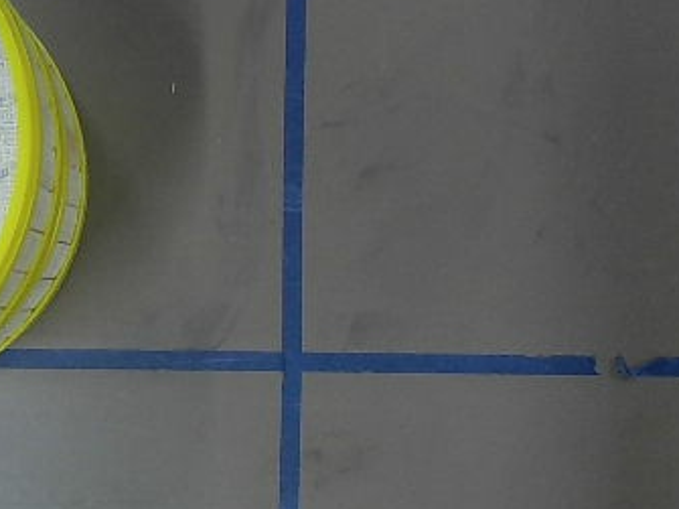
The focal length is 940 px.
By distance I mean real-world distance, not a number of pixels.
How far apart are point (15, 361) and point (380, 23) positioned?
250mm

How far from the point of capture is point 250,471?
0.467m

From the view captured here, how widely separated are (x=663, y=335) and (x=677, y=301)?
0.062 ft

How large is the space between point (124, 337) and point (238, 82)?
141 mm

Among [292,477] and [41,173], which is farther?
[292,477]

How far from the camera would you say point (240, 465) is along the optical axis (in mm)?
467

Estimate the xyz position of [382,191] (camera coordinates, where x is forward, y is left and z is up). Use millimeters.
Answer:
(479, -21, 32)

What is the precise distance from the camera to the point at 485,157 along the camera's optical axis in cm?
48.5

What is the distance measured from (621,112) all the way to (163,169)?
0.763 ft

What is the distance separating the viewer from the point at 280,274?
472mm

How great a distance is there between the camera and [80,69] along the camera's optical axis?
18.21 inches

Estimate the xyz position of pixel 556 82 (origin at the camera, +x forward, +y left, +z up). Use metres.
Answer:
(0.490, -0.108, 0.086)

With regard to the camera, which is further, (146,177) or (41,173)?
(146,177)

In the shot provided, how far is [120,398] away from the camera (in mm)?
461

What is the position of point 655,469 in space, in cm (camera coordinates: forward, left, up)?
(49.2, -15.9, -10.9)

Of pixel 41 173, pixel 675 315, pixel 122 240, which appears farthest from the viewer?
pixel 675 315

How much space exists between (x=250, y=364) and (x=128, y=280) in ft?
0.244

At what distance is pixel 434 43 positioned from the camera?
1.587 feet

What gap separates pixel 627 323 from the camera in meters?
0.492

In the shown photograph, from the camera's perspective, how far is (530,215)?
48.7 centimetres

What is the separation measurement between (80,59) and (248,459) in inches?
8.59

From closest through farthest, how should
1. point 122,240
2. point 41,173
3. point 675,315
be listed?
point 41,173
point 122,240
point 675,315
